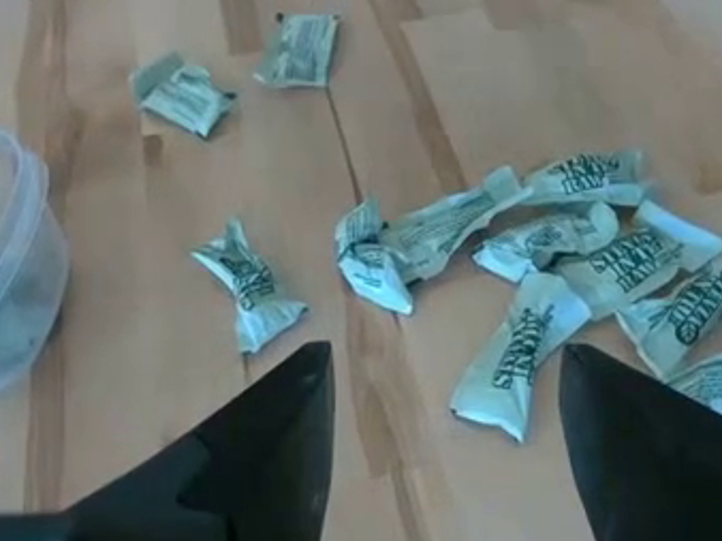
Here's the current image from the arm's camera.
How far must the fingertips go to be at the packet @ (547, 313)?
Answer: 0.134 meters.
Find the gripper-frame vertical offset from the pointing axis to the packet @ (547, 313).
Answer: Down: 0.045 meters.
